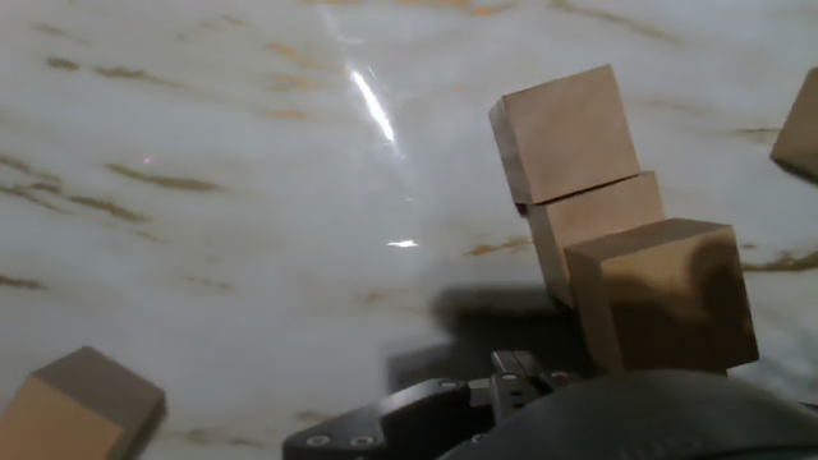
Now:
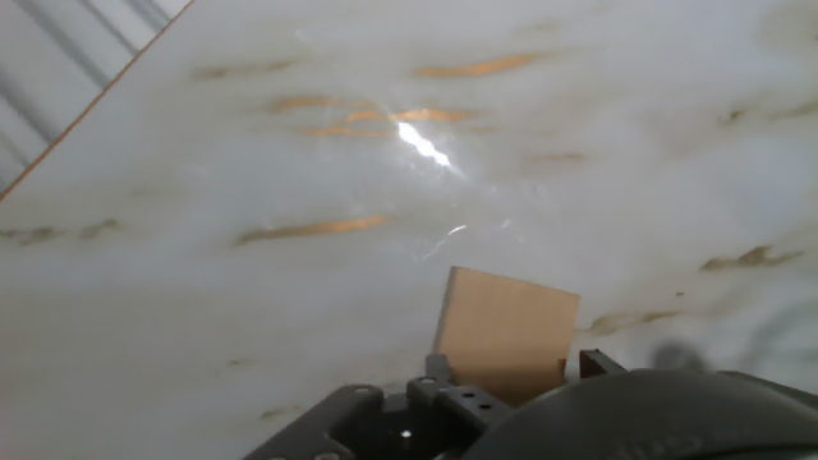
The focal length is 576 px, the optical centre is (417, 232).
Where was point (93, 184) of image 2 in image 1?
out of view
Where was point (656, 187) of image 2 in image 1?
[286, 336]
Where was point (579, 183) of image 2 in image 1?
[222, 311]
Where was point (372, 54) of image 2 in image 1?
[74, 135]
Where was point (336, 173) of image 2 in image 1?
[9, 232]
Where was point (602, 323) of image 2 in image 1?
[200, 435]
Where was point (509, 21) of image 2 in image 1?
[208, 147]
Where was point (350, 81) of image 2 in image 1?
[46, 152]
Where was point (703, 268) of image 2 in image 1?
[301, 416]
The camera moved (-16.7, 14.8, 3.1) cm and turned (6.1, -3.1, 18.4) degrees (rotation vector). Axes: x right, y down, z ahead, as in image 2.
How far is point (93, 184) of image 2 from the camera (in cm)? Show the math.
Match in image 1: out of view, so can't triangulate
Depth ≈ 33.7 cm
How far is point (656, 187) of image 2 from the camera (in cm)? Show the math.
Match in image 1: (286, 336)
Lens distortion: small
Corrected for the turn = (286, 336) rotated by (-6.1, 3.1, -18.4) degrees = (365, 431)
Disparity in x = 365 - 656 = -291 px
Pixels from centre = 365 - 417 = -52 px
Depth = (focal length * move right - pixels from centre * move ahead) / disparity = (576 * (-16.7) - (-52) * 3.1) / (-291) = (-9619.2 - (-161.2)) / (-291) = -9458 / (-291) = 32.5 cm
